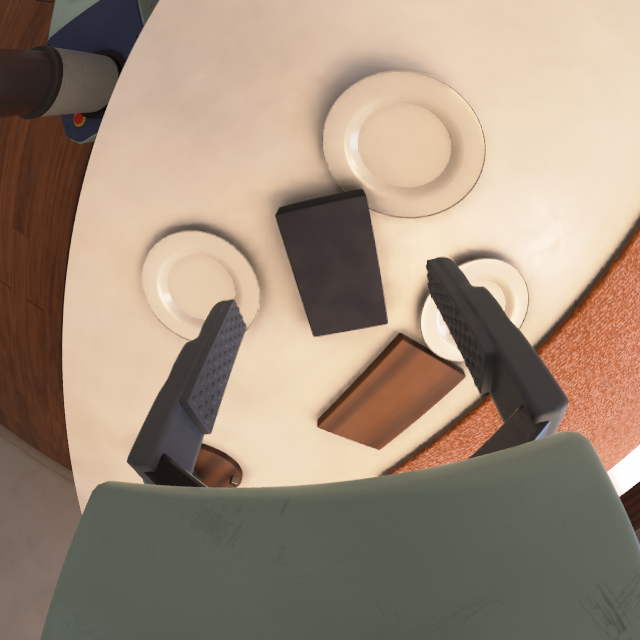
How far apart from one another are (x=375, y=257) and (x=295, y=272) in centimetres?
6.5

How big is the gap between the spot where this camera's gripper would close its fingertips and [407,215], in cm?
15.2

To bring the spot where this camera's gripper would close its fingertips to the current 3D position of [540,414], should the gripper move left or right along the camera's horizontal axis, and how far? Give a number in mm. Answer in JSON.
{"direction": "right", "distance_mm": 40}

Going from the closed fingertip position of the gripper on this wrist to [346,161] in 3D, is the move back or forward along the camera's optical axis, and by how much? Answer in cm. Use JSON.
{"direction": "forward", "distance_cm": 9.1}

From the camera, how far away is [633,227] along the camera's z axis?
0.238 meters

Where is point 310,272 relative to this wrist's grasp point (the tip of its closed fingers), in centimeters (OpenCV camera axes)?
(-1.3, -2.8, 12.7)

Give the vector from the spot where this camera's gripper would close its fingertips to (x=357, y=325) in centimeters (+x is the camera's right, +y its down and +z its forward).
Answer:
(2.9, 1.5, 15.6)

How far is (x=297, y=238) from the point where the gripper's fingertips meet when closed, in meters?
0.124

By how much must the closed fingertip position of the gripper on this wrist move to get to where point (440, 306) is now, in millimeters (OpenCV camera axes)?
(39, 6, -21)

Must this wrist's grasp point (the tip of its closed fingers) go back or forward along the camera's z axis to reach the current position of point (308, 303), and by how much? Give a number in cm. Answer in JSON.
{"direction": "forward", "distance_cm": 14.4}

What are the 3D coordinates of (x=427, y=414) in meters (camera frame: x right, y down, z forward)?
(0.138, 0.121, 0.390)

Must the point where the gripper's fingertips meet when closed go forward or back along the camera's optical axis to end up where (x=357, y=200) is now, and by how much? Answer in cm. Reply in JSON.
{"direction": "forward", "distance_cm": 9.1}

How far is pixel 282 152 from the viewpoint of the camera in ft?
0.757

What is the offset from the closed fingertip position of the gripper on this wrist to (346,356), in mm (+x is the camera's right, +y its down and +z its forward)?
(23, 49, 204)

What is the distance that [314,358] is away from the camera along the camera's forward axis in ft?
1.119

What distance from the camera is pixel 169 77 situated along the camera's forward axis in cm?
19.1

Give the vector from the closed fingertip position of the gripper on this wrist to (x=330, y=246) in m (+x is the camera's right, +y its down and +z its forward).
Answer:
(0.003, -0.046, 0.113)

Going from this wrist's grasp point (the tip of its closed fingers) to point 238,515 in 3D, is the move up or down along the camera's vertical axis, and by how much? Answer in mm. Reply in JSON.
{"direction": "down", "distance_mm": 37}

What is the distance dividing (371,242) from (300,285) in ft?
0.224

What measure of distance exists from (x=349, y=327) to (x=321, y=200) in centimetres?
11.5
